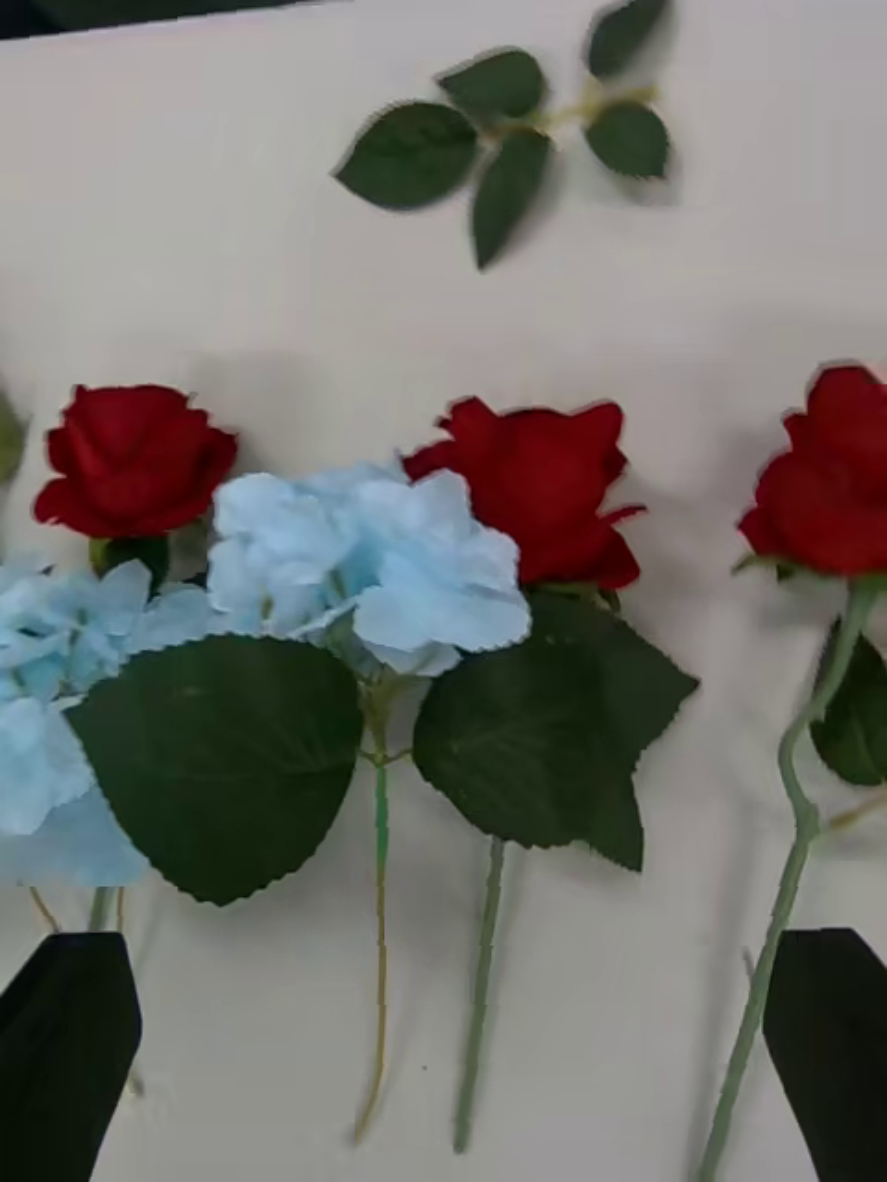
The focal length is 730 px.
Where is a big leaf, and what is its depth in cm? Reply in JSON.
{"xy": [222, 769], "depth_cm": 21.9}
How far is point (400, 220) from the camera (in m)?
0.340
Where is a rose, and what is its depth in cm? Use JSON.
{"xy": [115, 462], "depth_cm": 31.4}
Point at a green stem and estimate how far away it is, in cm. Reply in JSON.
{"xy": [860, 601], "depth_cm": 23.3}
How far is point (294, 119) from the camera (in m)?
0.367
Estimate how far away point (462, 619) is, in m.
0.218
